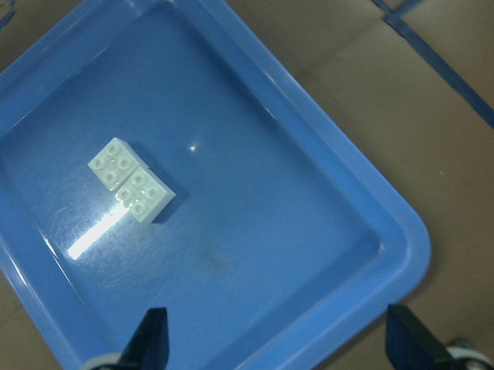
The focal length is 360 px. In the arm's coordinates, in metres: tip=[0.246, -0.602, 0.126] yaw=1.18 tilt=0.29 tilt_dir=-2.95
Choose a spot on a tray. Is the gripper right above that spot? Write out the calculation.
Tray: pixel (283, 243)
Where the gripper would land: (290, 282)
Error right in the picture ≈ -0.004 m
Error up in the picture ≈ 0.030 m
Picture right, in the arm's axes = (cos(yaw), sin(yaw)) = (cos(1.18), sin(1.18)) = (0.381, 0.925)
Picture up, in the arm's axes = (-sin(yaw), cos(yaw)) = (-0.925, 0.381)
Move = error right * picture right + error up * picture up = -0.004 * (0.381, 0.925) + 0.030 * (-0.925, 0.381) = (-0.029, 0.008) m
Target = tip + move = (0.246, -0.602) + (-0.029, 0.008) = (0.217, -0.594) m
Length of the move = sqrt((-0.029)^2 + 0.008^2) = 0.030 m
Lined up (within 0.02 m)? 0.030 >= 0.02, so no
